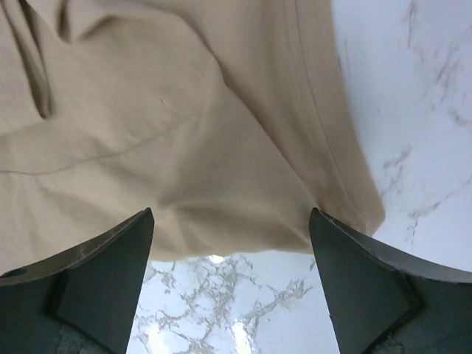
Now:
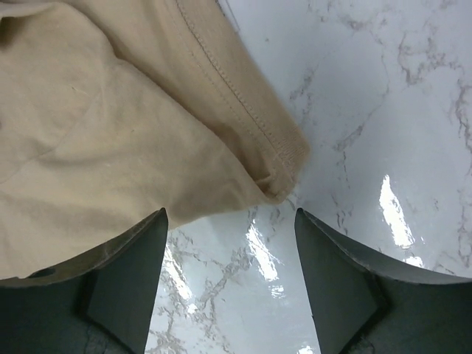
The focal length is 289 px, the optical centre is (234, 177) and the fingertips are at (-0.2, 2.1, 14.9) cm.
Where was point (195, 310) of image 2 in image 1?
[237, 324]
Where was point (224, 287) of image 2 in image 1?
[273, 309]
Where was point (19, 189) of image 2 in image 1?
[65, 186]
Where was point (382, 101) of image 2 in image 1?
[461, 188]
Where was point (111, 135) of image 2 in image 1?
[196, 158]
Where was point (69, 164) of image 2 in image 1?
[135, 174]
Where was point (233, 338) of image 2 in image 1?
[269, 351]
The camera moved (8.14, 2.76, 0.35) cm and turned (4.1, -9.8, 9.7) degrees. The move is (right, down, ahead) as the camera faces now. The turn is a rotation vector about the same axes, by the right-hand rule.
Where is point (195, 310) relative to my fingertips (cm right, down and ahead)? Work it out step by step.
Match in image 1: (237, 324)
Lens distortion: small
With the camera's turn undone = (237, 324) rotated by (-4.1, 9.8, -9.7) degrees = (316, 348)
Parallax in x = 316 - 195 = 121 px
Pixels from centre = 316 - 234 = 82 px
Depth = (focal length * move right - pixels from centre * move ahead) / parallax = (289 * 8.14 - 82 * 0.35) / 121 = (2352.46 - 28.7) / 121 = 2323.76 / 121 = 19.2 cm
Right of the camera = (x - centre x) * depth / focal length = (195 - 234) * 19.2 / 289 = -2.6 cm
Down from the camera = (y - centre y) * depth / focal length = (310 - 177) * 19.2 / 289 = 8.8 cm
From the fingertips = (right, down, depth) - fingertips = (-2.6, 8.8, 19.2) - (-0.2, 2.1, 14.9) = (-2.4, 6.7, 4.3) cm
Between the fingers? no
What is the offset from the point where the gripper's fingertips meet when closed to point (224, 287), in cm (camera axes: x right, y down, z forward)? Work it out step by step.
Match in image 1: (273, 309)
Lens distortion: small
With the camera's turn undone = (273, 309) rotated by (-4.1, 9.8, -9.7) degrees = (353, 328)
Parallax in x = 353 - 224 = 129 px
Pixels from centre = 353 - 234 = 119 px
Depth = (focal length * move right - pixels from centre * move ahead) / parallax = (289 * 8.14 - 119 * 0.35) / 129 = (2352.46 - 41.65) / 129 = 2310.81 / 129 = 17.9 cm
Right of the camera = (x - centre x) * depth / focal length = (224 - 234) * 17.9 / 289 = -0.6 cm
Down from the camera = (y - centre y) * depth / focal length = (287 - 177) * 17.9 / 289 = 6.8 cm
From the fingertips = (right, down, depth) - fingertips = (-0.6, 6.8, 17.9) - (-0.2, 2.1, 14.9) = (-0.4, 4.7, 3.0) cm
Between the fingers? no
